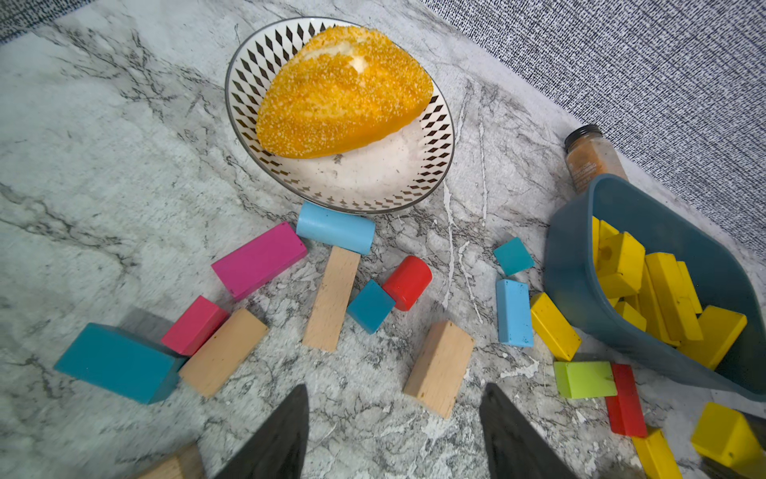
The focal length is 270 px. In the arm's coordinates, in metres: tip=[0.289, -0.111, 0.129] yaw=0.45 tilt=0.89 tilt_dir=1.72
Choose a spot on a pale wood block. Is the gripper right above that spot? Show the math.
Pale wood block: at (331, 303)
Going straight down, the gripper lands at: (337, 374)
Gap right in the picture ≈ -0.010 m
Gap up in the picture ≈ 0.047 m
Picture right, in the arm's axes = (cos(yaw), sin(yaw)) = (cos(0.45), sin(0.45)) = (0.900, 0.435)
Picture up, in the arm's axes = (-sin(yaw), cos(yaw)) = (-0.435, 0.900)
Move = gap right × picture right + gap up × picture up = -0.010 × (0.900, 0.435) + 0.047 × (-0.435, 0.900) = (-0.029, 0.038) m
Target = tip + move = (0.289, -0.111) + (-0.029, 0.038) = (0.260, -0.073) m
Distance to move = √((-0.029)² + 0.038²) = 0.048 m
Lined up (within 0.02 m)? 0.048 ≥ 0.02, so no
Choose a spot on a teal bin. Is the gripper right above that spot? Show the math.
Teal bin: at (612, 200)
Going straight down, the gripper lands at: (337, 374)
Gap right in the picture ≈ 0.304 m
Gap up in the picture ≈ 0.171 m
Picture right, in the arm's axes = (cos(yaw), sin(yaw)) = (cos(0.45), sin(0.45)) = (0.900, 0.435)
Picture up, in the arm's axes = (-sin(yaw), cos(yaw)) = (-0.435, 0.900)
Move = gap right × picture right + gap up × picture up = 0.304 × (0.900, 0.435) + 0.171 × (-0.435, 0.900) = (0.199, 0.286) m
Target = tip + move = (0.289, -0.111) + (0.199, 0.286) = (0.488, 0.175) m
Distance to move = √(0.199² + 0.286²) = 0.348 m
Lined up (within 0.02 m)? 0.348 ≥ 0.02, so no
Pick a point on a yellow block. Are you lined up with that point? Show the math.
Yellow block: at (559, 336)
Going straight down, the gripper lands at: (337, 374)
Gap right in the picture ≈ 0.208 m
Gap up in the picture ≈ 0.027 m
Picture right, in the arm's axes = (cos(yaw), sin(yaw)) = (cos(0.45), sin(0.45)) = (0.900, 0.435)
Picture up, in the arm's axes = (-sin(yaw), cos(yaw)) = (-0.435, 0.900)
Move = gap right × picture right + gap up × picture up = 0.208 × (0.900, 0.435) + 0.027 × (-0.435, 0.900) = (0.175, 0.115) m
Target = tip + move = (0.289, -0.111) + (0.175, 0.115) = (0.464, 0.004) m
Distance to move = √(0.175² + 0.115²) = 0.209 m
Lined up (within 0.02 m)? 0.209 ≥ 0.02, so no
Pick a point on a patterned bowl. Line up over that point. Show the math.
Patterned bowl: at (379, 178)
Going straight down, the gripper lands at: (337, 374)
Gap right in the picture ≈ 0.028 m
Gap up in the picture ≈ 0.162 m
Picture right, in the arm's axes = (cos(yaw), sin(yaw)) = (cos(0.45), sin(0.45)) = (0.900, 0.435)
Picture up, in the arm's axes = (-sin(yaw), cos(yaw)) = (-0.435, 0.900)
Move = gap right × picture right + gap up × picture up = 0.028 × (0.900, 0.435) + 0.162 × (-0.435, 0.900) = (-0.045, 0.158) m
Target = tip + move = (0.289, -0.111) + (-0.045, 0.158) = (0.244, 0.047) m
Distance to move = √((-0.045)² + 0.158²) = 0.164 m
Lined up to begin with (within 0.02 m)? 0.164 ≥ 0.02, so no
